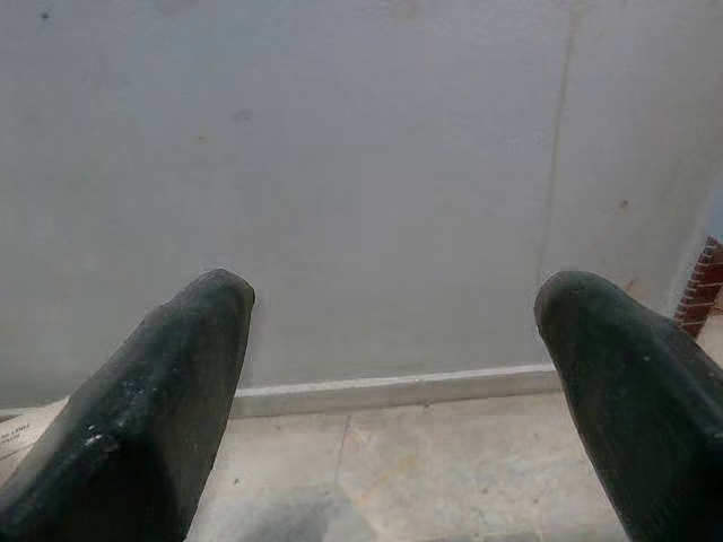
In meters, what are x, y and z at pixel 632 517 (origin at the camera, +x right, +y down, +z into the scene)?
(0.043, 0.040, 0.071)

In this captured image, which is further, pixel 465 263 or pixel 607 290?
pixel 465 263

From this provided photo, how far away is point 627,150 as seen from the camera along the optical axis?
73.5cm

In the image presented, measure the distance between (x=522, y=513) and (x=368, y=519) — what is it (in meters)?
0.274

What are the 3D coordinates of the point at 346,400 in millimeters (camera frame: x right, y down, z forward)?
(-26, 300, 983)

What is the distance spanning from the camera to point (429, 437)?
3.071 ft

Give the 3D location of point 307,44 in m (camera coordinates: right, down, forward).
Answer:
(-0.067, -0.287, 0.607)

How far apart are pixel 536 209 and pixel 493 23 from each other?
0.307 meters

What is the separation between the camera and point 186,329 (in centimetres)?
7.4

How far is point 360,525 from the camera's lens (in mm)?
817

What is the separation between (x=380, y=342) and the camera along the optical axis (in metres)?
0.908

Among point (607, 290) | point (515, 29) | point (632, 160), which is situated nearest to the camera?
point (607, 290)

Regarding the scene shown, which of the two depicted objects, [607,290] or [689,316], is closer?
[607,290]

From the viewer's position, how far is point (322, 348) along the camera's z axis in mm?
909

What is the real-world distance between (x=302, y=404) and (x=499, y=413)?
1.384 ft

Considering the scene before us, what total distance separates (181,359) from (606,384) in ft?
0.227

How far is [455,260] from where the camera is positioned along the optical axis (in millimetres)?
813

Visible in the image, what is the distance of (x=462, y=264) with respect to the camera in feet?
2.682

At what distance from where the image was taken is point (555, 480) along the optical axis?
33.22 inches

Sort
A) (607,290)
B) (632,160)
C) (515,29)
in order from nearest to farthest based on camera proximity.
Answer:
(607,290), (515,29), (632,160)

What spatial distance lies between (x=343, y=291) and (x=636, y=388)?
30.38 inches

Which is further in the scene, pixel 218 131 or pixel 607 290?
pixel 218 131

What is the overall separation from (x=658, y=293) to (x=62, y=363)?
117.9cm
